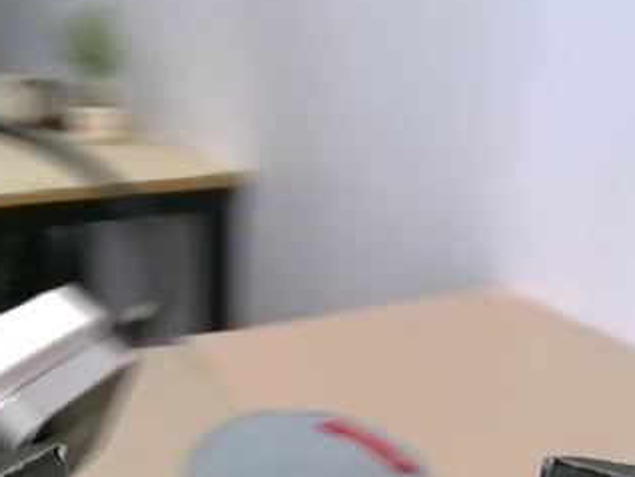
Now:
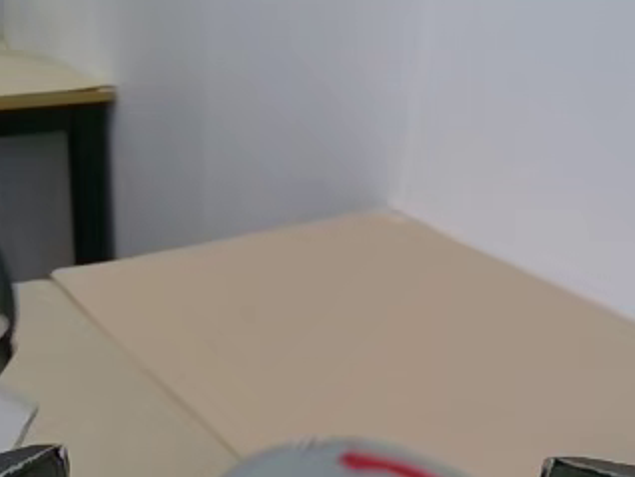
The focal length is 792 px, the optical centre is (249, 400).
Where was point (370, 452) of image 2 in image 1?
moved
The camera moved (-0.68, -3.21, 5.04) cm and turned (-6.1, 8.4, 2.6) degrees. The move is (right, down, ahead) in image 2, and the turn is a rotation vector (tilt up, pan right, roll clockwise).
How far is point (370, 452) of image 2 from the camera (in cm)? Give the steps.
Same point in image 1: it moved, so can't triangulate
Depth by eye ≈ 11.1 cm
